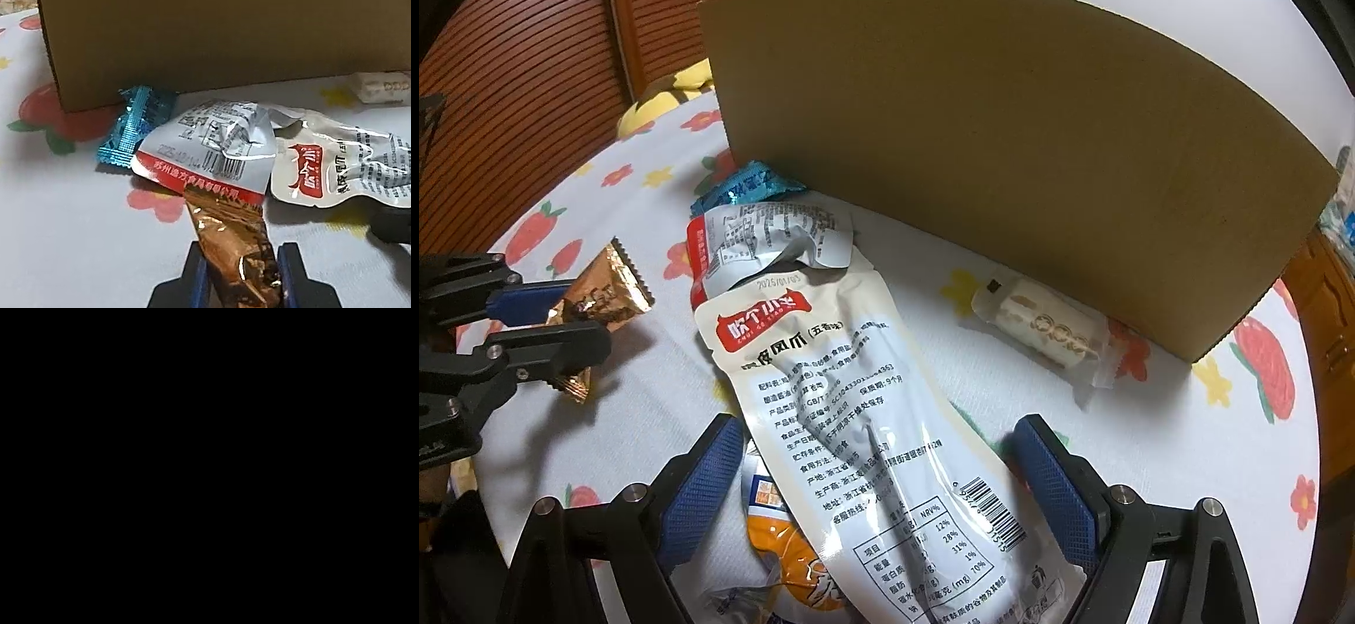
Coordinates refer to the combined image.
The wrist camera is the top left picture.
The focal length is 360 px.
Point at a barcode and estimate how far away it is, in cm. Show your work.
Pixel: (228, 167)
Endpoints: (204, 160), (243, 172)
Size in the image = sqrt((243 - 204)**2 + (172 - 160)**2) = 41 px
True size ~ 2.0 cm
Depth = focal length * true size / size in the image = 360 * 2.0 / 41 = 17.6 cm
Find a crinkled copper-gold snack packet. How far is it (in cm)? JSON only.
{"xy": [247, 275], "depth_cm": 10.5}
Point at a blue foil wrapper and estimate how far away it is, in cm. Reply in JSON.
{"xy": [135, 129], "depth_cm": 18.0}
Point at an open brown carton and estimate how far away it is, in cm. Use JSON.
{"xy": [249, 6], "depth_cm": 19.4}
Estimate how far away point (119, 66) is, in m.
0.20
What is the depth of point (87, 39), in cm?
17.4
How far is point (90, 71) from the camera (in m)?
0.19
